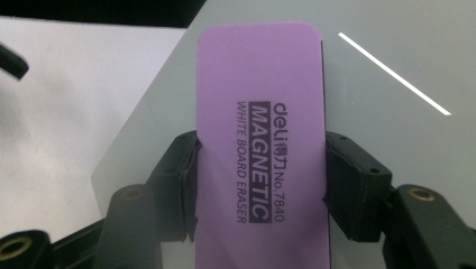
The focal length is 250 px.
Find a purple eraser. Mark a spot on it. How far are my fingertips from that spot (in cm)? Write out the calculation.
Where the fingertips would meet: pixel (256, 148), depth ≈ 11.2 cm
Purple eraser: pixel (263, 228), depth ≈ 8.8 cm
Forward = object depth - fingertip depth = 8.8 - 11.2 = -2.4 cm
Right of the fingertips ≈ 0.0 cm
Down from the fingertips ≈ 2.7 cm
Total distance = √(forward² + right² + down²) = √((-2.4)² + 0.0² + 2.7²) = 3.6 cm
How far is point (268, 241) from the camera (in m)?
0.087
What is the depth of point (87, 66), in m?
0.345
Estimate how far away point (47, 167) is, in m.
0.241
